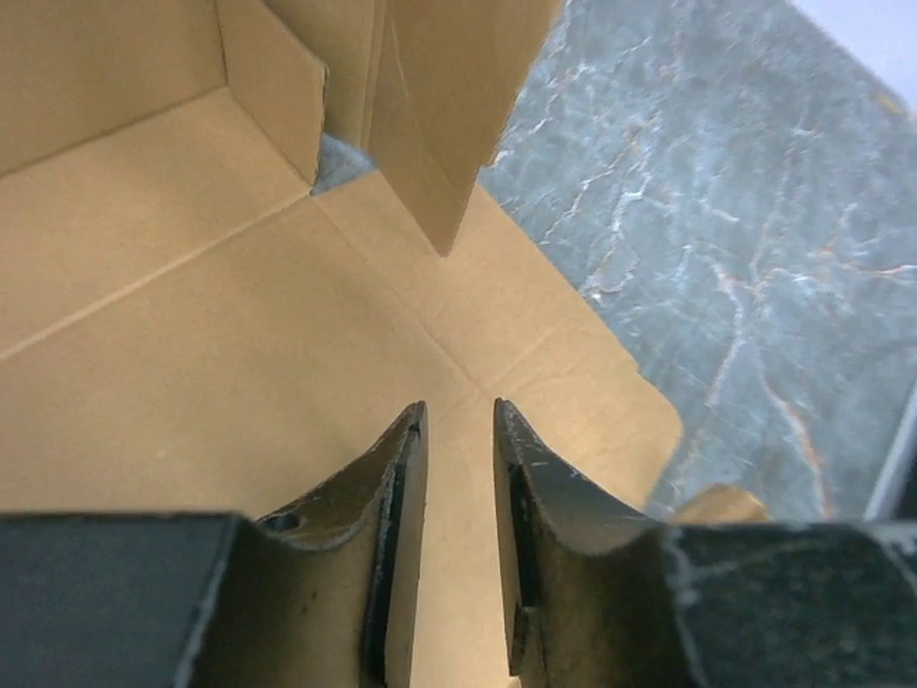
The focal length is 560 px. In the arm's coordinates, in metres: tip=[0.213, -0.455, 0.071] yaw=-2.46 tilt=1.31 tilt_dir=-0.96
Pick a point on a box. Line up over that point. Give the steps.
Box: at (218, 330)
Going straight down, the gripper lands at: (418, 465)
Gap right in the image ≈ -0.073 m
Gap up in the image ≈ 0.042 m
Image right, in the arm's axes = (cos(yaw), sin(yaw)) = (cos(-2.46), sin(-2.46)) = (-0.777, -0.630)
Image up, in the arm's axes = (-sin(yaw), cos(yaw)) = (0.630, -0.777)
Move = gap right × image right + gap up × image up = -0.073 × (-0.777, -0.630) + 0.042 × (0.630, -0.777) = (0.083, 0.013) m
Target = tip + move = (0.213, -0.455) + (0.083, 0.013) = (0.296, -0.442) m
Distance to move = √(0.083² + 0.013²) = 0.084 m
Lined up before the move (within 0.02 m)? 0.084 ≥ 0.02, so no
